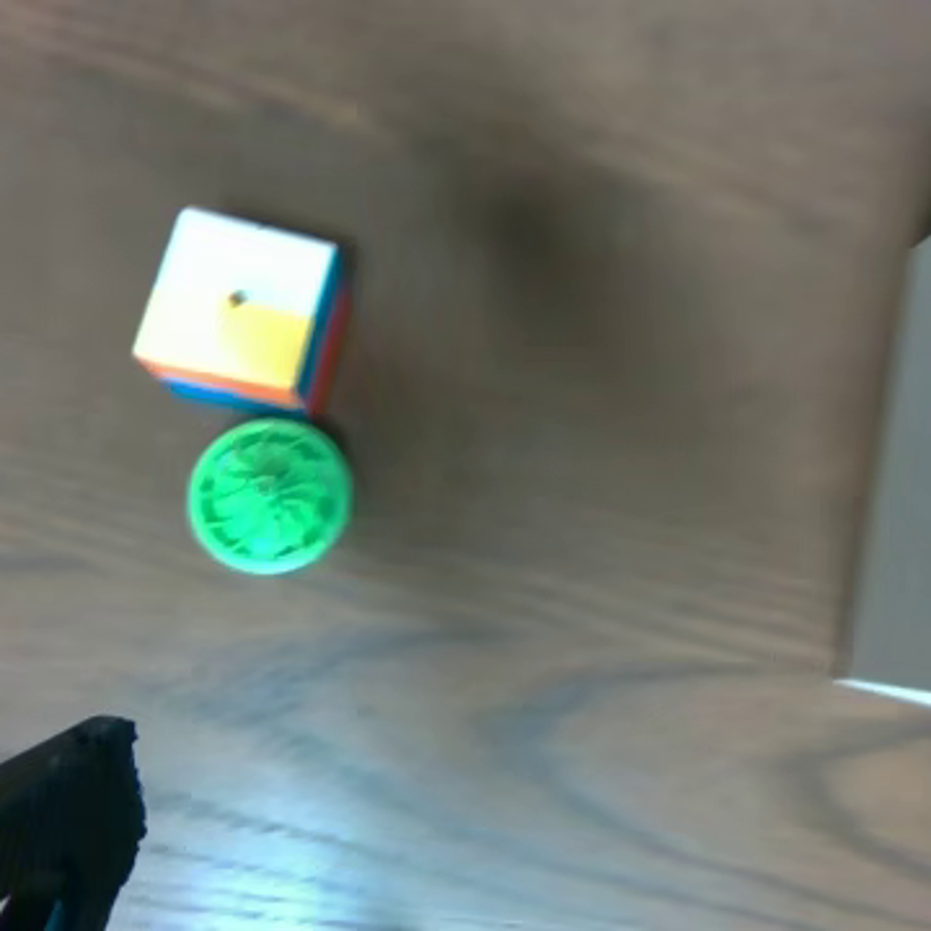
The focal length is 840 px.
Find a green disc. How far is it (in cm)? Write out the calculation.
Position in the image: (272, 474)
Opposite edges: (190, 496), (350, 496)
Apparent span = 350 − 190 = 160 px
Actual span ≈ 5.2 cm
Distance from the camera = focal length × actual span / apparent span = 840 × 5.2 / 160 = 27.3 cm
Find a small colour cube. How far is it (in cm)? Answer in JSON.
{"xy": [244, 314], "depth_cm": 26.0}
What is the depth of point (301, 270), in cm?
26.5
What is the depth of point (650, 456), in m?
0.325
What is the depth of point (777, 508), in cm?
33.0
